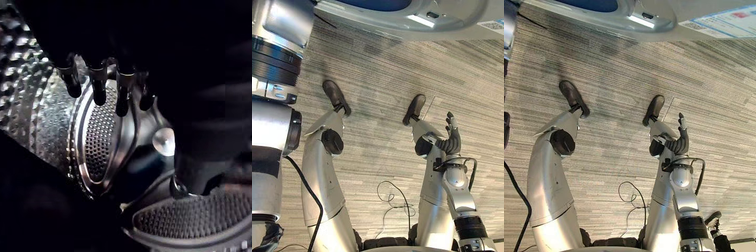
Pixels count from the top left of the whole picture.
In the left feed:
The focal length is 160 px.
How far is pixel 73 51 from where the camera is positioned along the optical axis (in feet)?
0.25

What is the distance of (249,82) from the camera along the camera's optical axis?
0.04 metres

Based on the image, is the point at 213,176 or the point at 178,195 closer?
the point at 213,176

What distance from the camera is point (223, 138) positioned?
2.42 inches

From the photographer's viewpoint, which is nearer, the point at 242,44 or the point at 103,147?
the point at 242,44

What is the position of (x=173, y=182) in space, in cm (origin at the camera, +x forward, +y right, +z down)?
(11.8, 3.6, 4.3)

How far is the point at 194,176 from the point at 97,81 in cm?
10.9

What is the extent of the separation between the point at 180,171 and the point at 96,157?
43.4 centimetres

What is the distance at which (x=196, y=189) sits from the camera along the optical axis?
92 mm

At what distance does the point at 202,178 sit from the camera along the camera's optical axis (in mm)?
83

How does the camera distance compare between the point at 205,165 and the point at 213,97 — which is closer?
the point at 213,97

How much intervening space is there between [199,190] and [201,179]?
1.5 centimetres

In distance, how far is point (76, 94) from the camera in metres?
0.16

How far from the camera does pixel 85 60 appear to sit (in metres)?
0.09

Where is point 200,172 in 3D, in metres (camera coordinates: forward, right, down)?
(0.079, 0.038, 0.024)

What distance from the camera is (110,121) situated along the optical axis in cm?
49.8

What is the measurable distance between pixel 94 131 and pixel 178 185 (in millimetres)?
428

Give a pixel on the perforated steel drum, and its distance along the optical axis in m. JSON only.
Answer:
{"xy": [99, 142], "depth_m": 0.503}
